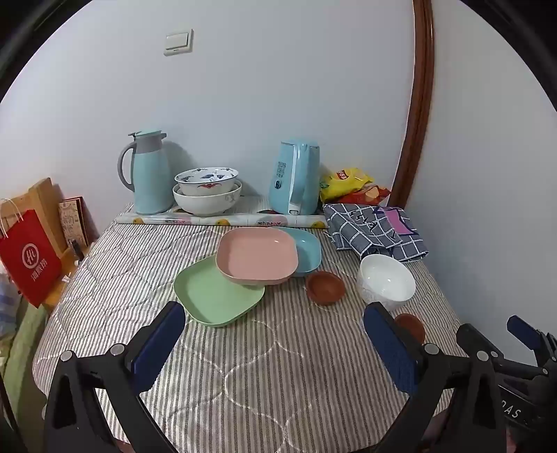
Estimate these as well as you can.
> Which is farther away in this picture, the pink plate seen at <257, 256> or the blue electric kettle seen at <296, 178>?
the blue electric kettle
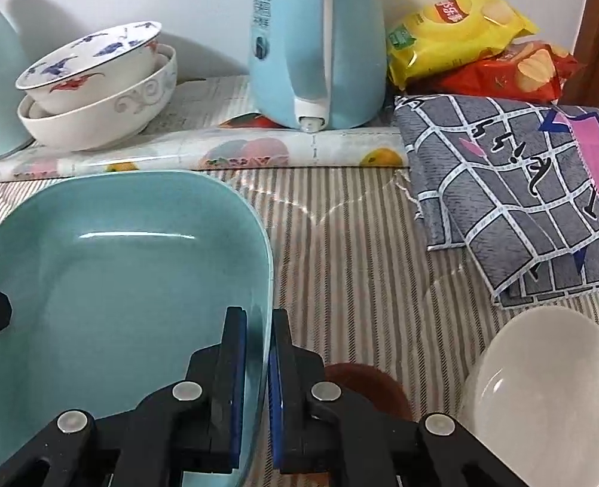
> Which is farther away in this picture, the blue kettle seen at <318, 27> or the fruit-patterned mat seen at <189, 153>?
the fruit-patterned mat
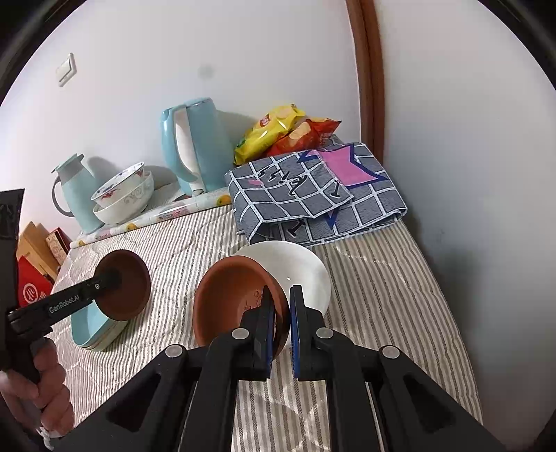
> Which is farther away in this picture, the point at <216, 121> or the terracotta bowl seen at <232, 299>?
the point at <216, 121>
